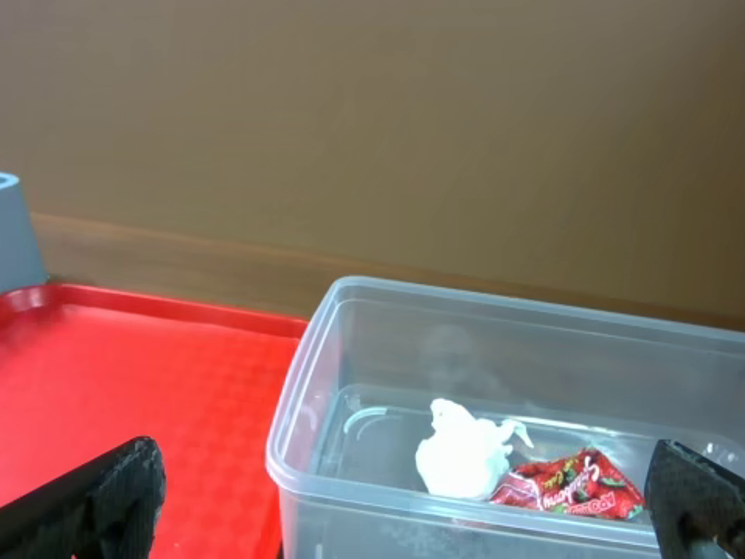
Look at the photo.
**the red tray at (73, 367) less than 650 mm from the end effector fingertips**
Yes

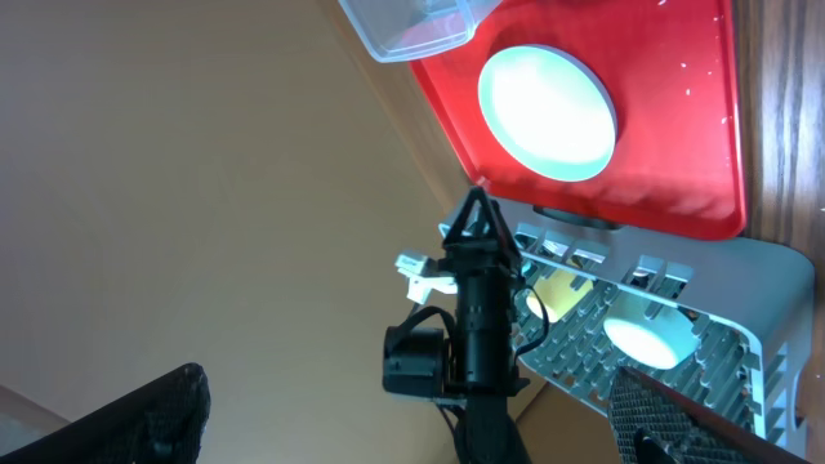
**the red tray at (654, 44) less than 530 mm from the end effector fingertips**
Yes

